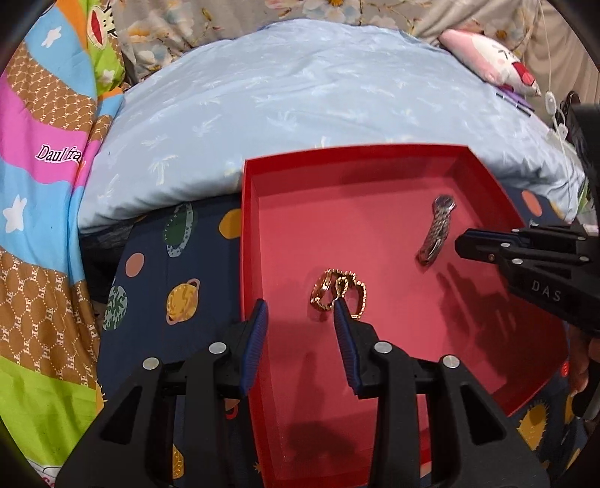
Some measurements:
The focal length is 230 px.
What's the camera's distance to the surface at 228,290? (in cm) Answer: About 18.1 cm
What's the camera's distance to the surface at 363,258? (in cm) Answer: About 18.6 cm
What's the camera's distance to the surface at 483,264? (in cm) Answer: About 17.1 cm
